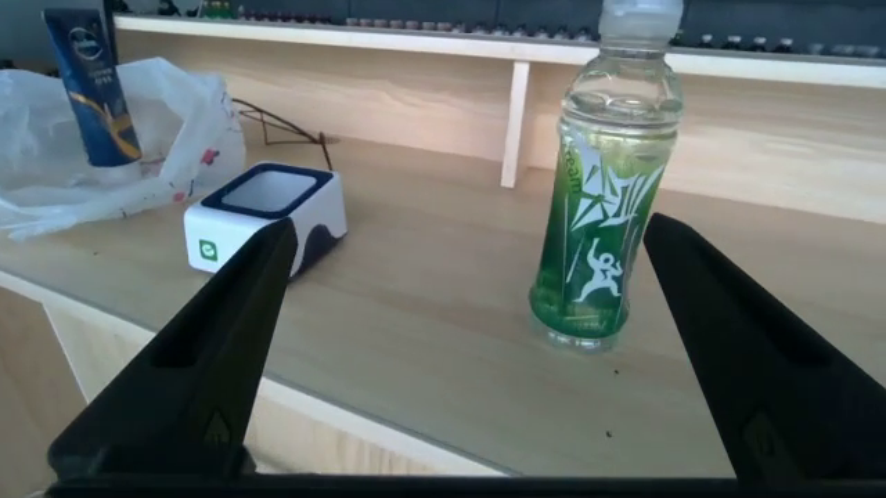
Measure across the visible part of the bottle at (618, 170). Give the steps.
True span ≈ 5.7 cm
Edge pixels: (558, 161), (662, 178)
Span in pixels = √((662 − 558)² + (178 − 161)²) = 105 px
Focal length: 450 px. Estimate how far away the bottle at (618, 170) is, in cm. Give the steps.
Distance = focal length × true span / span in pixels = 450 × 5.7 / 105 = 24.4 cm
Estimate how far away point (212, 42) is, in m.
0.814
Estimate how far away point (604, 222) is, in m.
0.261
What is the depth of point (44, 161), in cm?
52.9
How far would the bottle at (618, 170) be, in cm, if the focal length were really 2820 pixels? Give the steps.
Distance = focal length × true span / span in pixels = 2820 × 5.7 / 105 = 153.1 cm
